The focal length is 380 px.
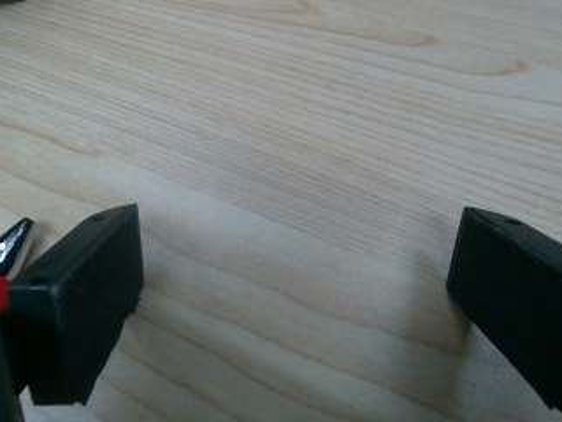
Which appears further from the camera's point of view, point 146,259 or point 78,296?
point 146,259

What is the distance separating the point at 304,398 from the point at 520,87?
12.6 cm

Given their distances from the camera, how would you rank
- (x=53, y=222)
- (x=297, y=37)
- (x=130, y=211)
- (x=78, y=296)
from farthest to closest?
(x=297, y=37) > (x=53, y=222) > (x=130, y=211) > (x=78, y=296)

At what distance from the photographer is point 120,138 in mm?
120

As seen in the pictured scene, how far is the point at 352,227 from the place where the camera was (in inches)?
4.28

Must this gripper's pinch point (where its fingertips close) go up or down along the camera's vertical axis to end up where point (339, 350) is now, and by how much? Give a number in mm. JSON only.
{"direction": "down", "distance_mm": 27}

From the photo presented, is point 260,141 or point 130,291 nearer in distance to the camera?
point 130,291

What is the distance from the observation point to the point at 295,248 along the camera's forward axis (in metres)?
0.105

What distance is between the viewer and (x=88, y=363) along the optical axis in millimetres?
62

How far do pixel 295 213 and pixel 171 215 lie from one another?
0.117 feet

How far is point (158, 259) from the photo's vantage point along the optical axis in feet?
0.333

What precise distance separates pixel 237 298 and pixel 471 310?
0.179 feet

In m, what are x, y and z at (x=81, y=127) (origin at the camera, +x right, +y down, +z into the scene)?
(-0.065, -0.027, 0.121)

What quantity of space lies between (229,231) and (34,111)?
0.266 feet

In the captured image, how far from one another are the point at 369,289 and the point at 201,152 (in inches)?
2.53

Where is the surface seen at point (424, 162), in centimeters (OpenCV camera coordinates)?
(4.4, -1.5, 12.0)

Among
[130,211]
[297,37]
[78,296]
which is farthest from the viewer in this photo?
[297,37]

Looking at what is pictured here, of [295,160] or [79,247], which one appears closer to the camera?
[79,247]

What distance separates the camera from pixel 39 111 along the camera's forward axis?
0.123 meters

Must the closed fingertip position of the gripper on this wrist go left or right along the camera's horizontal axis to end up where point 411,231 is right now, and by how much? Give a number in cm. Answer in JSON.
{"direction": "right", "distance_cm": 3.5}

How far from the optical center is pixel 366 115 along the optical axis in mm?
128

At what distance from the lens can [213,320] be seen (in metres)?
0.095

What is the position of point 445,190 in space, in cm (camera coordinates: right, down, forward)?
(4.8, -0.6, 11.6)

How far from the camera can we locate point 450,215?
0.367 feet

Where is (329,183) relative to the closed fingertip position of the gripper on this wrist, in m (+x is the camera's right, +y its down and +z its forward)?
(0.012, -0.015, 0.003)

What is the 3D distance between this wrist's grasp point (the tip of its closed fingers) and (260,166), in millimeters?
22

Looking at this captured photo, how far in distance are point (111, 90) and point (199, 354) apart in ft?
0.308
